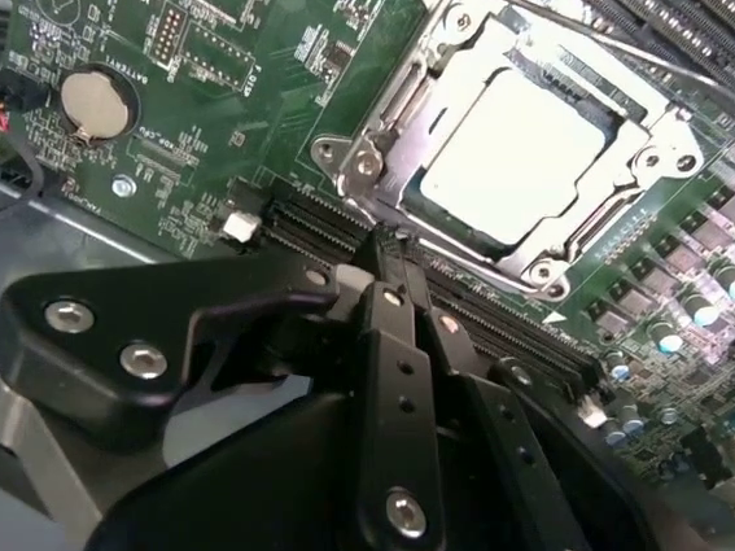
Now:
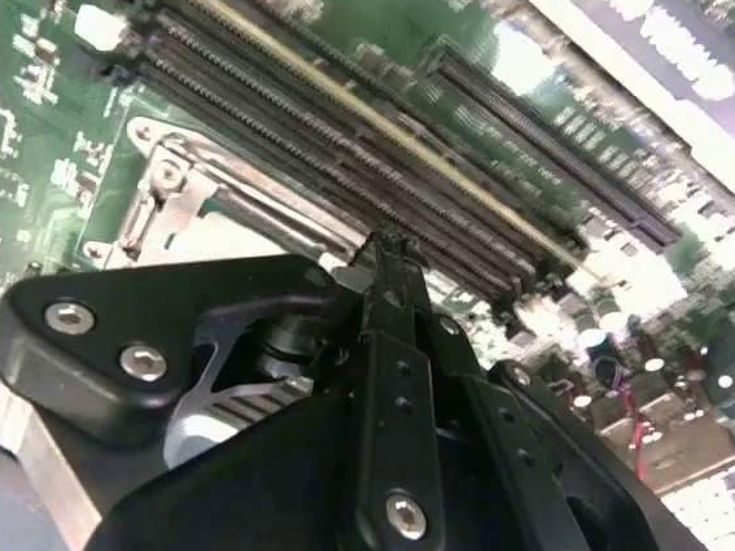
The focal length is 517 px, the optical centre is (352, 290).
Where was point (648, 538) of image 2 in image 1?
on the gripper
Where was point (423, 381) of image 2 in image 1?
on the gripper
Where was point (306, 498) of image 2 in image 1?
on the gripper
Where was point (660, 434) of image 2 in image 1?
out of view
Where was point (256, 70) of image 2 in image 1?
out of view
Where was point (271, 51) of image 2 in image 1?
out of view
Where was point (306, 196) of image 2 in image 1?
[613, 48]
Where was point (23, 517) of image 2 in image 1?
hidden
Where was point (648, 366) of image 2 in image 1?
out of view
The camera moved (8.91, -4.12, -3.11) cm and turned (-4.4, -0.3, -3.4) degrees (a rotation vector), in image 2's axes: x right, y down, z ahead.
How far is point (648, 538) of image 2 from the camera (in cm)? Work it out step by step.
In image 1: it moves with the camera, so can't triangulate
Depth ≈ 8.2 cm
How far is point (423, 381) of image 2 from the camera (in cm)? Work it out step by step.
In image 1: it moves with the camera, so can't triangulate
Depth ≈ 9.0 cm
